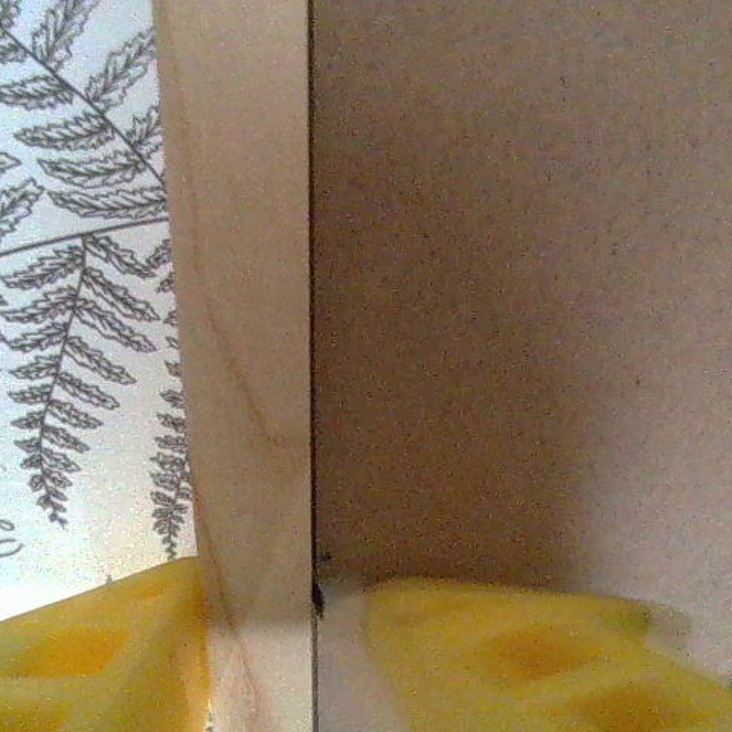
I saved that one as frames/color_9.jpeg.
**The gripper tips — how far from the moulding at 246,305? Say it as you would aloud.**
five centimetres

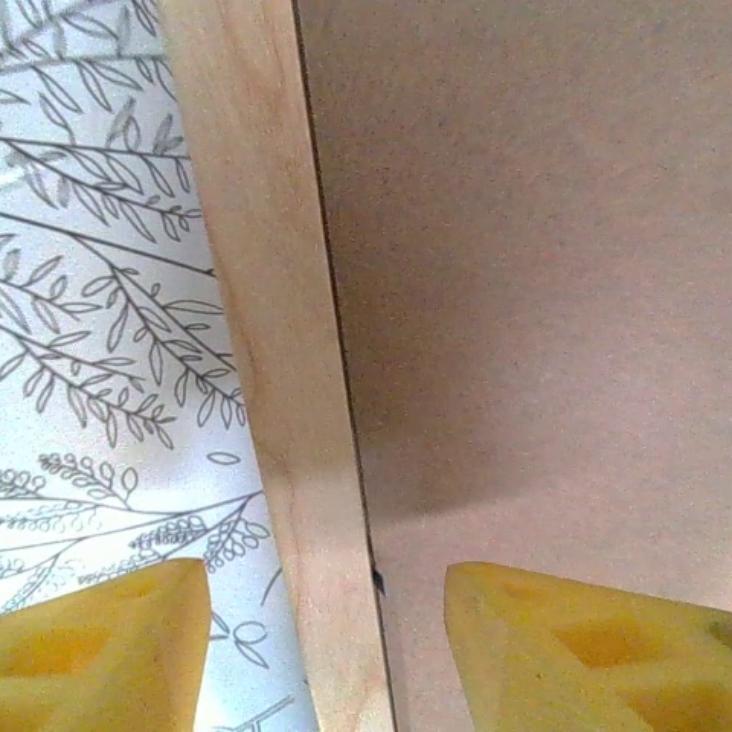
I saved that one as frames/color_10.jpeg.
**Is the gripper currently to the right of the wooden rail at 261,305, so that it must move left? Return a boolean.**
true

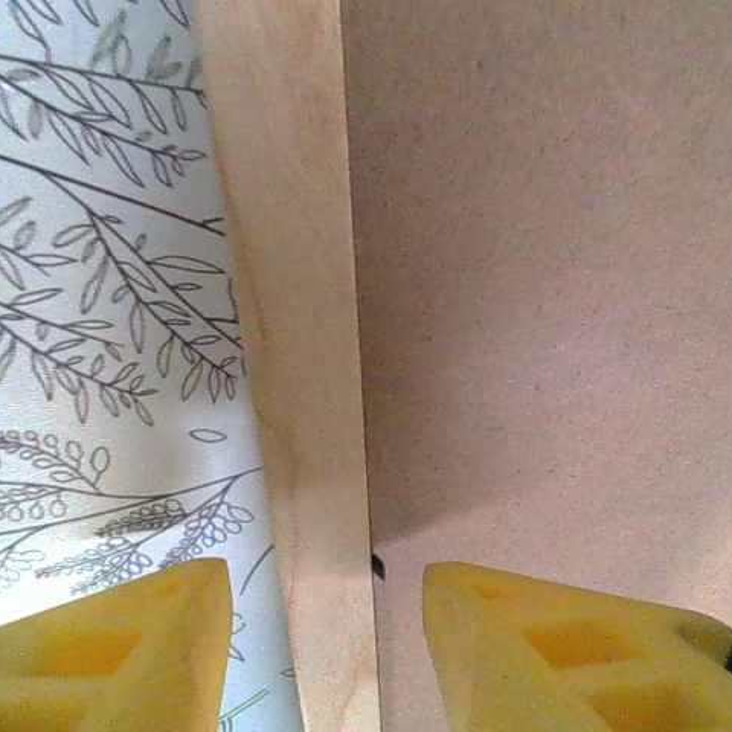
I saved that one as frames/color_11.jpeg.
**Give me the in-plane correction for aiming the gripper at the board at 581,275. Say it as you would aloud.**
right by three centimetres and up by five centimetres

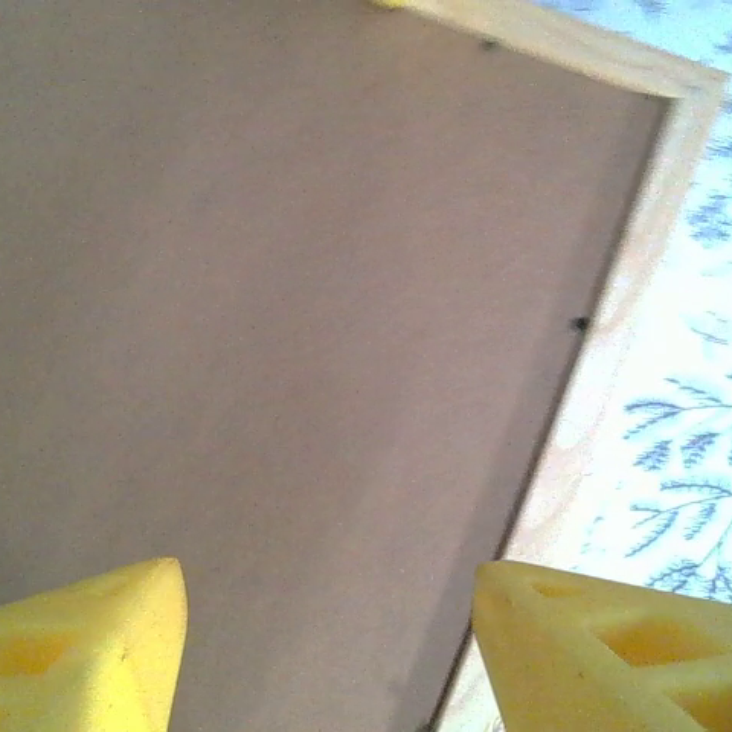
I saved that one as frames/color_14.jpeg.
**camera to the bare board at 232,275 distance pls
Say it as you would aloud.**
twenty-two centimetres

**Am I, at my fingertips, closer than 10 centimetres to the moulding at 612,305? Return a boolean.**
false

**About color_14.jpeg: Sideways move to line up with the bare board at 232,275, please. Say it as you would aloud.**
left by four centimetres

